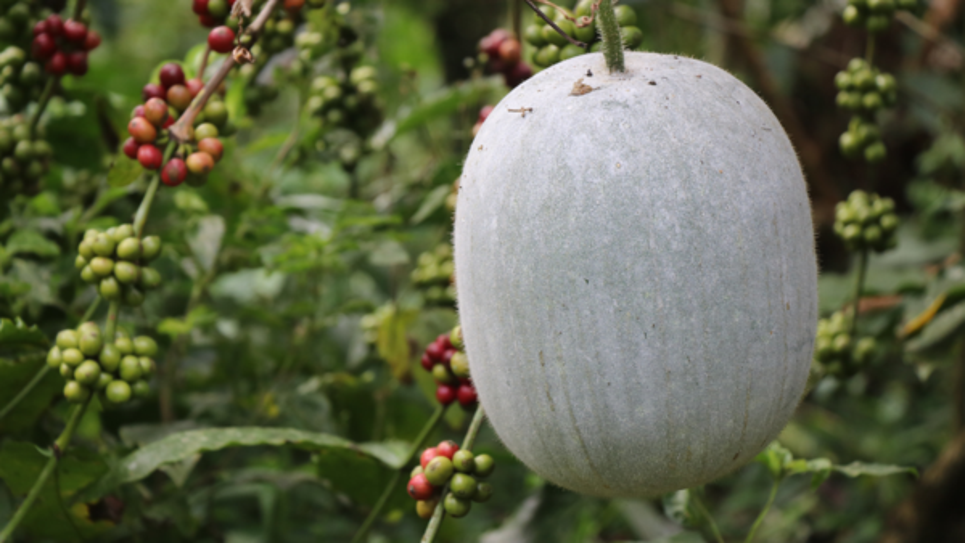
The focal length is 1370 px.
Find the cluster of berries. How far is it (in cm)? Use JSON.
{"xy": [164, 118], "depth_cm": 75.3}
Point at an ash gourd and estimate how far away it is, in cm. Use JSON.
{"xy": [636, 275], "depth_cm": 63.4}
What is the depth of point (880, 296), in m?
1.104
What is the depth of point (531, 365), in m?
0.654
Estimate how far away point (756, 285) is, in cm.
64.1
